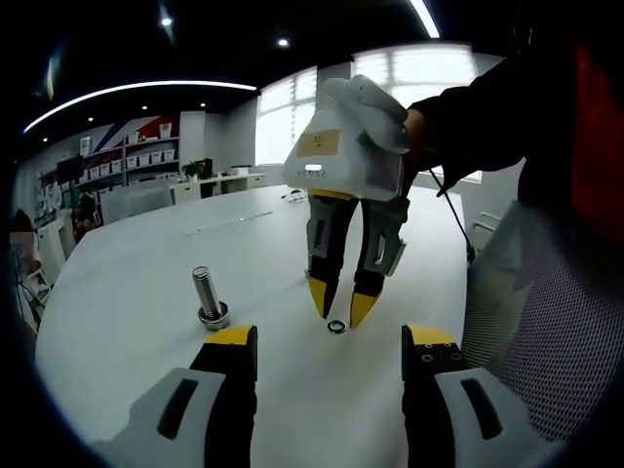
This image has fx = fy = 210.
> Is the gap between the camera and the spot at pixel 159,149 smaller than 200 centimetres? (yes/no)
No
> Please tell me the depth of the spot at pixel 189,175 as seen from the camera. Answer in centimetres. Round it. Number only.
267
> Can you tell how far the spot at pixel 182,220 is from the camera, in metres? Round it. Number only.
0.57
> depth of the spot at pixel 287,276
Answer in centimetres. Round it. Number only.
30
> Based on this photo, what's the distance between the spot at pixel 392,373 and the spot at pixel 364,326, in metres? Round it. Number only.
0.07
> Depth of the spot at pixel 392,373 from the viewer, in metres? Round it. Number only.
0.14
